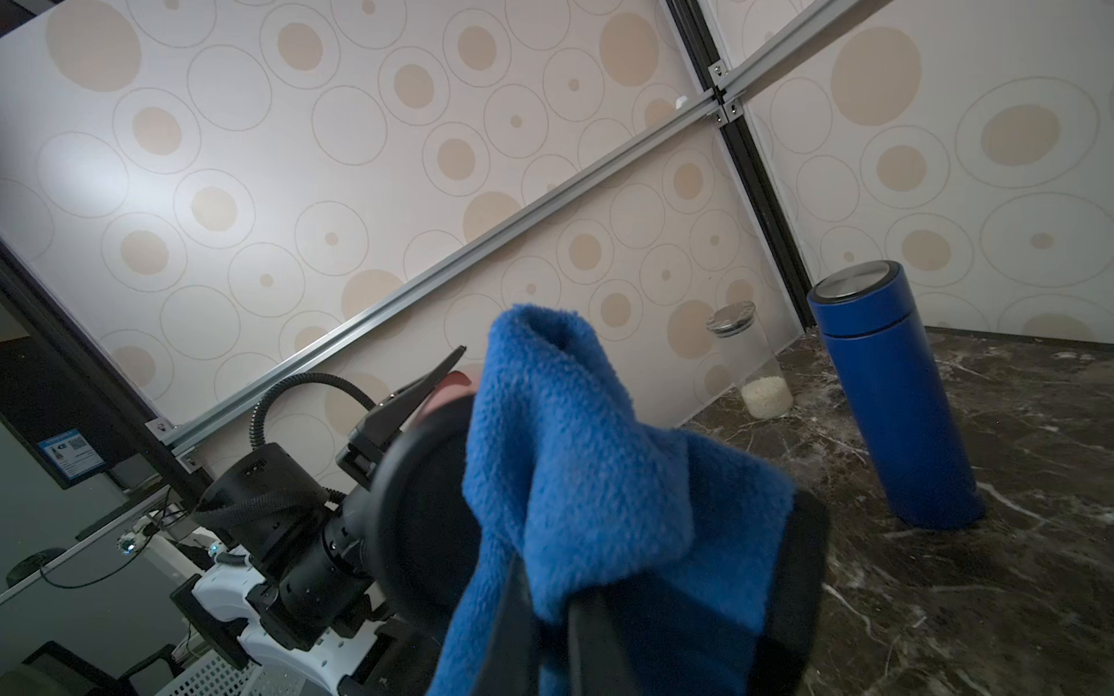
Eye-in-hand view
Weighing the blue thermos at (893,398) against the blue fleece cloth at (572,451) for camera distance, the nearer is the blue fleece cloth.
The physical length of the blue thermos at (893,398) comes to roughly 229 mm.
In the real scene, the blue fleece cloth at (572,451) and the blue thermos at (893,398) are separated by 351 mm, point to point.
